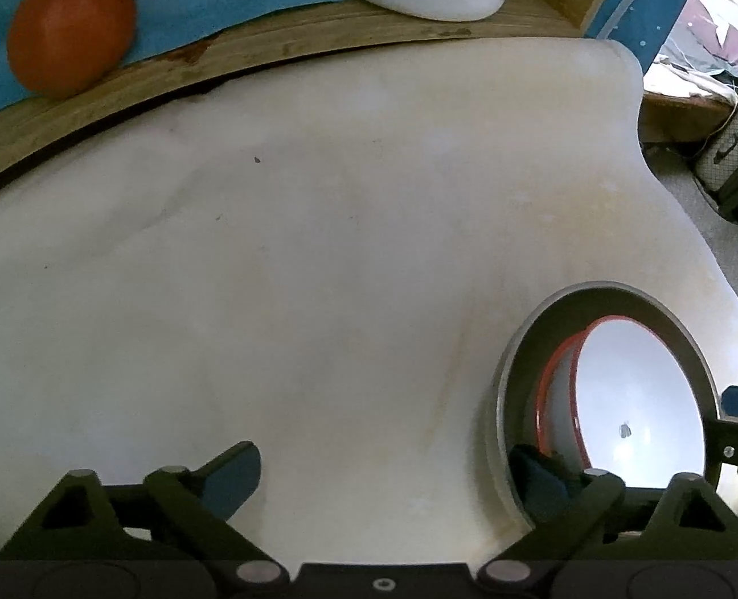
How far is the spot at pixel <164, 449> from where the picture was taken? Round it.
About 16 cm.
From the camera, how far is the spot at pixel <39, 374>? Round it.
About 16 cm.
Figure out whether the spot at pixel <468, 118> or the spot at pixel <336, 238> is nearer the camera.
The spot at pixel <336, 238>.
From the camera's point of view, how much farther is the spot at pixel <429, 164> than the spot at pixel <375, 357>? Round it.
About 5 cm.
